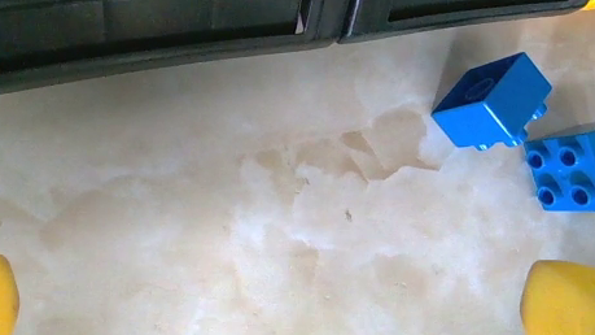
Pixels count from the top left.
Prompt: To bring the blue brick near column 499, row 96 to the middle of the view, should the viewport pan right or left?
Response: right

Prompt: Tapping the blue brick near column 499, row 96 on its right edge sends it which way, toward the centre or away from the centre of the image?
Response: toward the centre

